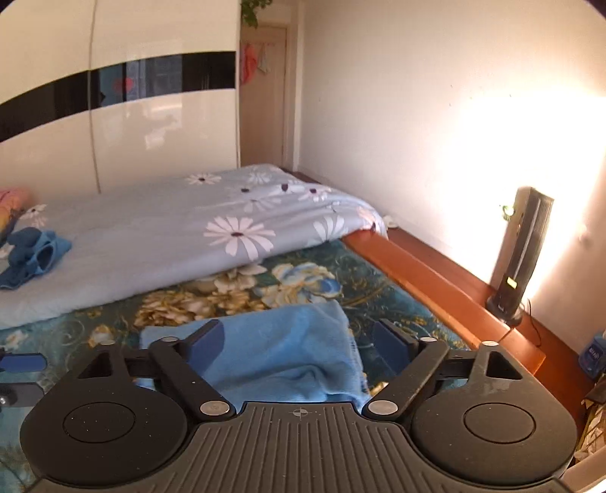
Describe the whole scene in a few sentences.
A bedroom is seen from just above a bed, with the dark jaws of a gripper along the bottom edge. The bed has a dark teal floral sheet, a pale floral quilt and a blue cloth lying on it. Behind it are a glossy white wardrobe with a black band and a door, while a tall black device stands by the brightly lit wall on the right.
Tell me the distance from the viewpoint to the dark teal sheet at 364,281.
I'd say 2.2 ft.
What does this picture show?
It shows a bedroom with a gripper held over a bed covered in floral bedding and a blue cloth.
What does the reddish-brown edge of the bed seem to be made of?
It seems to be made of polished wood.
